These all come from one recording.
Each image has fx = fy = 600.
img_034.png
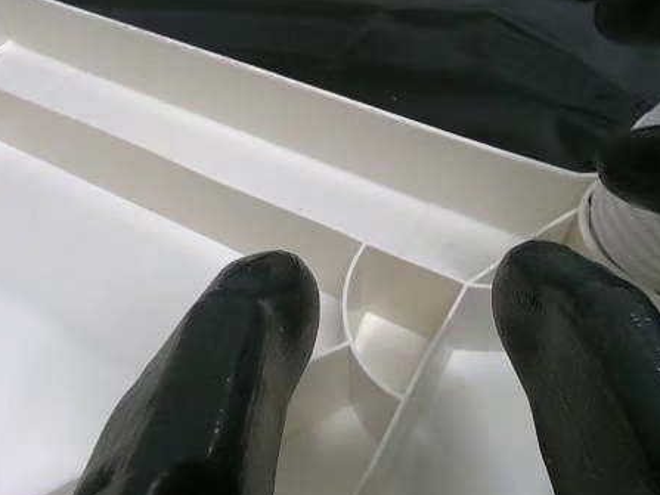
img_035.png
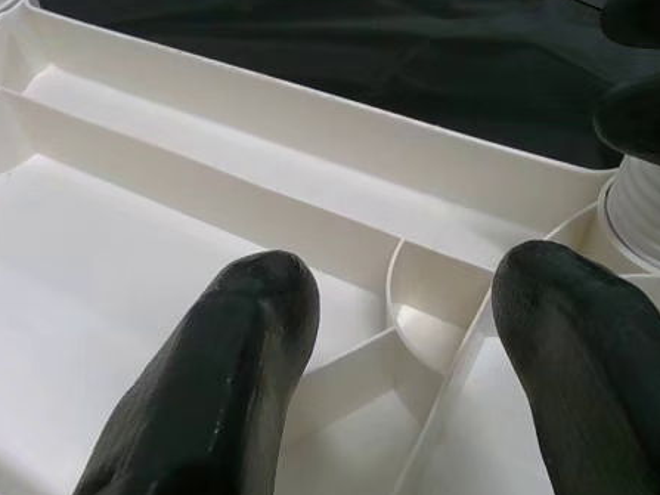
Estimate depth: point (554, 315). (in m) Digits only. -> 0.078
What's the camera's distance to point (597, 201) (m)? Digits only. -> 0.199
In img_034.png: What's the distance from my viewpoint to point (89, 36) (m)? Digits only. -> 0.263
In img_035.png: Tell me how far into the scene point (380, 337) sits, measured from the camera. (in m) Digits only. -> 0.173
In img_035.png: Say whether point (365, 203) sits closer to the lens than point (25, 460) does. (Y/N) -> N
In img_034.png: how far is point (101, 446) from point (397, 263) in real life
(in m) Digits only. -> 0.125
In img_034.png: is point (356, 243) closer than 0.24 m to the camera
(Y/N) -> Y
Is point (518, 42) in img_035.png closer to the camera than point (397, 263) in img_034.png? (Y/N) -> N
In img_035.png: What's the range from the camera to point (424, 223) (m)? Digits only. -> 0.232
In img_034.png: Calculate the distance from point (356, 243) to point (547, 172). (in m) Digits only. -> 0.067
